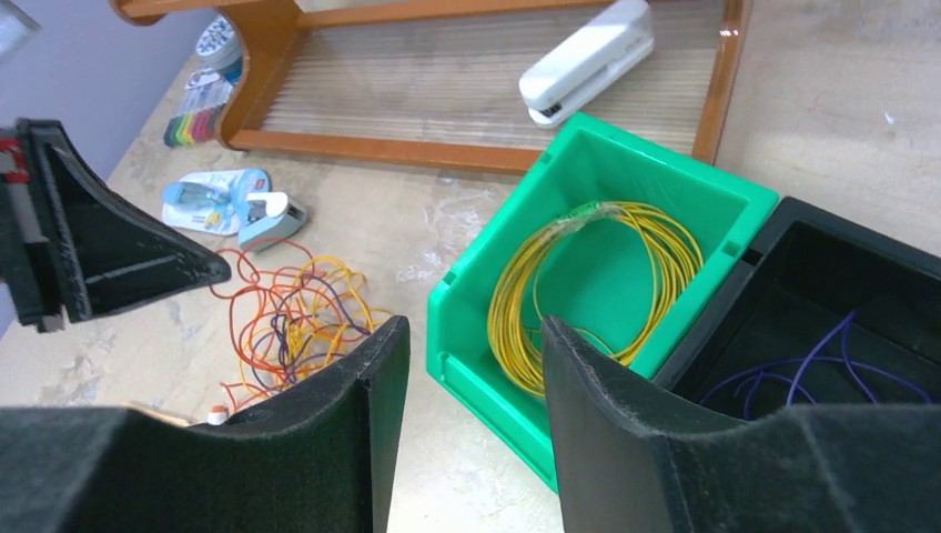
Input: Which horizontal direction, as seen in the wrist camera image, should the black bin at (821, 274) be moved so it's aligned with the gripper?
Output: Left
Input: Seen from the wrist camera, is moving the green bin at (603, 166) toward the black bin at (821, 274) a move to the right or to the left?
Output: Right
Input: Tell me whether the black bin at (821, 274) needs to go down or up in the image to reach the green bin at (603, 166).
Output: Up
